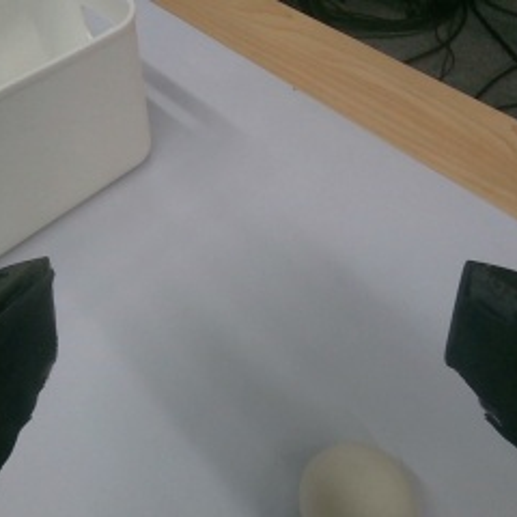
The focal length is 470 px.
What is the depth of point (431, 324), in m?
0.223
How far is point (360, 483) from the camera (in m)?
0.158
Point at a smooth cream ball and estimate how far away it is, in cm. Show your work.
Pixel: (354, 483)
Endpoints: (302, 480), (408, 480)
Size in pixels = 408 − 302 = 106 px
Physical size ≈ 3.8 cm
Distance from the camera = focal length × physical size / size in pixels = 470 × 3.8 / 106 = 16.8 cm
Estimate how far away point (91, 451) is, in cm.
20.4
